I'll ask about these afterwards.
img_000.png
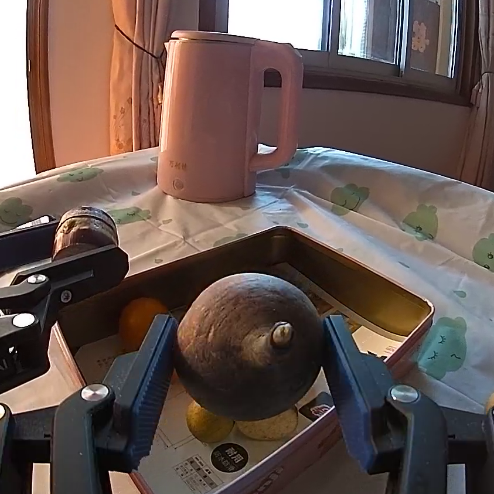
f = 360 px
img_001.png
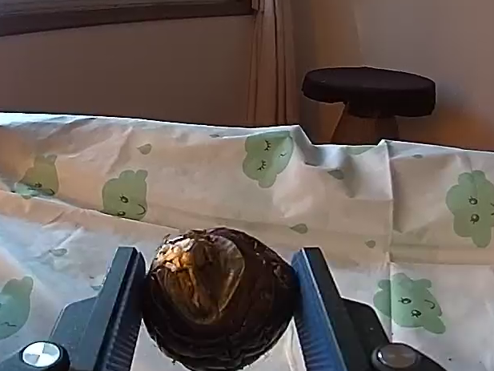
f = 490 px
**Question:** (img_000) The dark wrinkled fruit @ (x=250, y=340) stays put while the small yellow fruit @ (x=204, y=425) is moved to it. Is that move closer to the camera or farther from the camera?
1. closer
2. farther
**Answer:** 1

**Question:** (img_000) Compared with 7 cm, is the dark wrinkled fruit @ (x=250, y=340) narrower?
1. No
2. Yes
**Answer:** 2

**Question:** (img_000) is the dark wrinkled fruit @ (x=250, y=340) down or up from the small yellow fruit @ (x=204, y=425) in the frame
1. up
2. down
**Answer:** 1

